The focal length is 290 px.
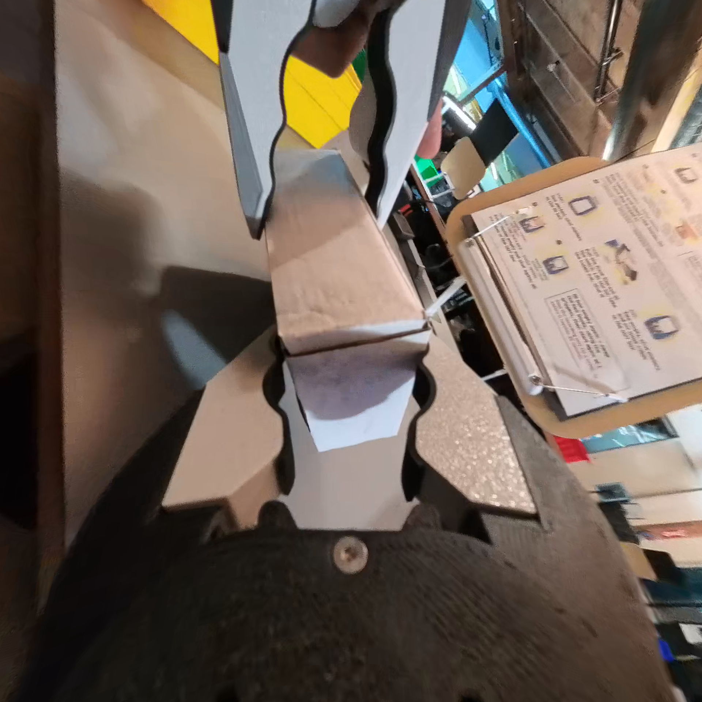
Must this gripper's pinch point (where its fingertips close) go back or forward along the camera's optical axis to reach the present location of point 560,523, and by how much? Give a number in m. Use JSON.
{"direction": "back", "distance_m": 0.094}

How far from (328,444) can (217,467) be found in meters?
0.096

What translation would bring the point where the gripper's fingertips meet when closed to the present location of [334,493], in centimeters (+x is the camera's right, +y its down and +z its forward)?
(-1.2, 11.6, 5.8)

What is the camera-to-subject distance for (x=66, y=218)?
141mm

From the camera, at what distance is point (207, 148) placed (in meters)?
0.252

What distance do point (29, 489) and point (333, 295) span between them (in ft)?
0.412

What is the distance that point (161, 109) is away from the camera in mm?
226

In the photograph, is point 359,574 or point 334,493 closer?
point 359,574

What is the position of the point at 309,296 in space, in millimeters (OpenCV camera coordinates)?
(-15, -20, 105)

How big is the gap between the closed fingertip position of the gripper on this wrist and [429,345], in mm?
51

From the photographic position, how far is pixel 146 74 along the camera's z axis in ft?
0.745

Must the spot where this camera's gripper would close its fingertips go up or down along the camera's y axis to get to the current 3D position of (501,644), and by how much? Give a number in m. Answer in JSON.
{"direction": "down", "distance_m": 0.055}

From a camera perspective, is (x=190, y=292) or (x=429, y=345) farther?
(x=190, y=292)

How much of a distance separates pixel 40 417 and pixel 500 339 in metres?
0.400

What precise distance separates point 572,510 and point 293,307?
91 mm

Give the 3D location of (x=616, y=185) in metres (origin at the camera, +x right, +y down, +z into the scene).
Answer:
(0.347, -0.217, 0.385)

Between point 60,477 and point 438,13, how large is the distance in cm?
23.0

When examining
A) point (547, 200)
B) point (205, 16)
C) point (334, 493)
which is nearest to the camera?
point (334, 493)

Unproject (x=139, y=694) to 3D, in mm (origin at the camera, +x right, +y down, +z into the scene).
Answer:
(-26, 43, 37)

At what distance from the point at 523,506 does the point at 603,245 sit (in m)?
0.444

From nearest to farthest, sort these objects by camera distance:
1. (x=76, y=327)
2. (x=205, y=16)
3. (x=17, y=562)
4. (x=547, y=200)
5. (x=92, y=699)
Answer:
1. (x=92, y=699)
2. (x=17, y=562)
3. (x=76, y=327)
4. (x=205, y=16)
5. (x=547, y=200)

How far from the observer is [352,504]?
0.726 ft

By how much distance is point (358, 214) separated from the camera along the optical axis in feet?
0.449

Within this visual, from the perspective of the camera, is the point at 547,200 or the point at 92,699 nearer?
the point at 92,699

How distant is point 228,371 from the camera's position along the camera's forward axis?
98 millimetres

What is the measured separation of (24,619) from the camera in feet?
0.301

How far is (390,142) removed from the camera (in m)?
0.137
